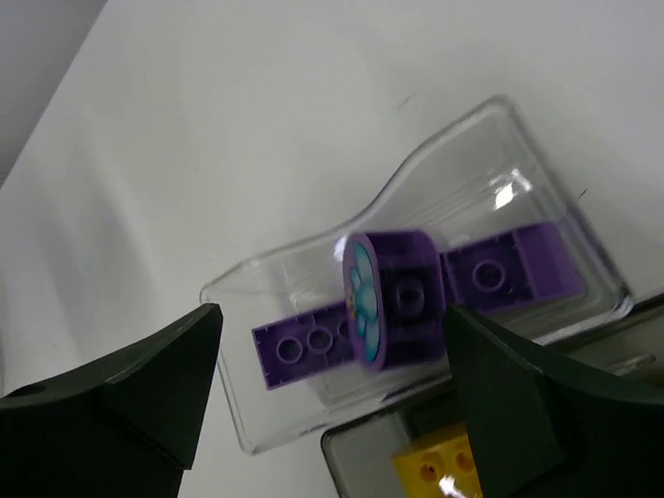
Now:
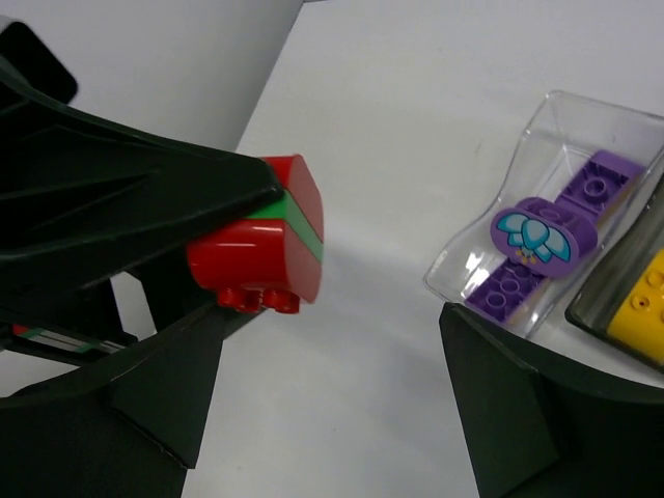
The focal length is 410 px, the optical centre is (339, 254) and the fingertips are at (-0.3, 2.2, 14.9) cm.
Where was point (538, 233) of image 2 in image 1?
[369, 306]
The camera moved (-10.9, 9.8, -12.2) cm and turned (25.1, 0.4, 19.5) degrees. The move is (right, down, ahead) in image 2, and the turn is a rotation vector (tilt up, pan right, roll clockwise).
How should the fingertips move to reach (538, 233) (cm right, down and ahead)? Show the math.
In image 1: (369, 306)
Lens distortion: small
Corrected for the turn = (369, 306) rotated by (-25.1, -0.4, -19.5) degrees = (423, 493)
Shift in y = 493 - 233 = 260 px
Pixels from centre = 493 - 254 = 239 px
Depth = (focal length * move down - pixels from centre * move ahead) / shift = (410 * 9.8 - 239 * (-12.2)) / 260 = (4018 - (-2915.8)) / 260 = 6933.8 / 260 = 26.7 cm
Right of the camera ≈ 13.1 cm
Down from the camera ≈ -1.3 cm
Offset = (right, down, depth) - fingertips = (13.1, -1.3, 26.7) - (-0.3, 2.2, 14.9) = (13.4, -3.5, 11.8) cm
Between the fingers? no
